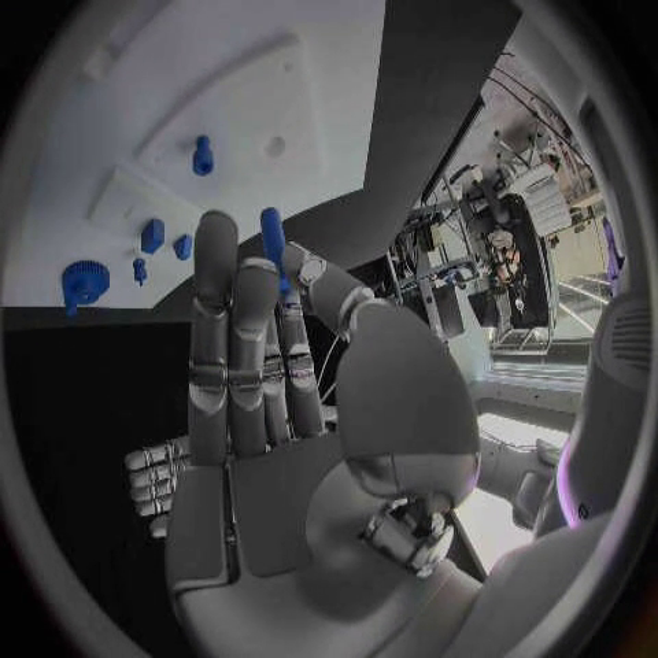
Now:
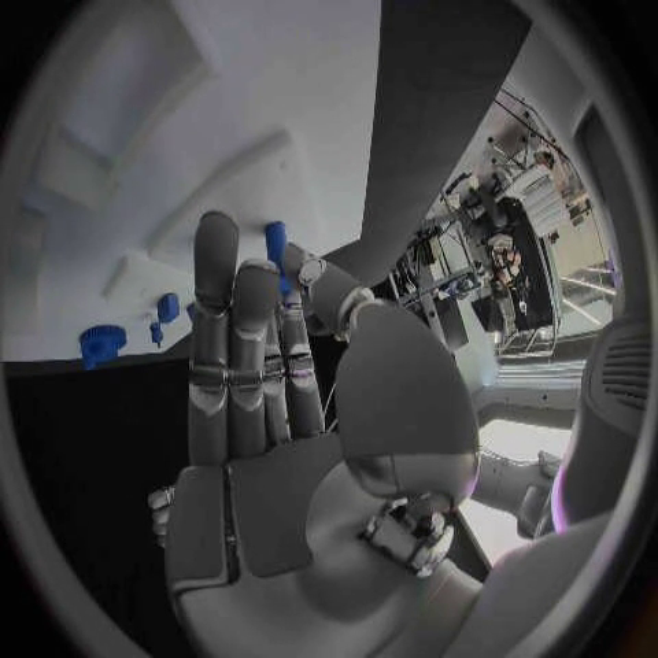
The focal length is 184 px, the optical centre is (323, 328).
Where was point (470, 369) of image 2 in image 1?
[464, 361]
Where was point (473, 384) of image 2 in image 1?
[467, 377]
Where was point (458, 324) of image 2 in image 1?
[455, 312]
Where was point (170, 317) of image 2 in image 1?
[154, 247]
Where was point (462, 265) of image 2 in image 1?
[462, 254]
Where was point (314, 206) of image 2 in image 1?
[317, 131]
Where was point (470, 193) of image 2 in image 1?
[473, 186]
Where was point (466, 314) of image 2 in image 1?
[463, 305]
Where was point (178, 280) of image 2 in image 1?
[166, 202]
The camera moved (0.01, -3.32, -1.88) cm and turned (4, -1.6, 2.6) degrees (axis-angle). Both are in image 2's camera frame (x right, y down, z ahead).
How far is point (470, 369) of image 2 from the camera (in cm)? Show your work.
In image 1: (464, 361)
Lens distortion: too large to triangulate
Depth ≈ 293.4 cm
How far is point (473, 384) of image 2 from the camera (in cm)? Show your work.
In image 1: (467, 377)
Lens distortion: too large to triangulate
Depth ≈ 293.9 cm
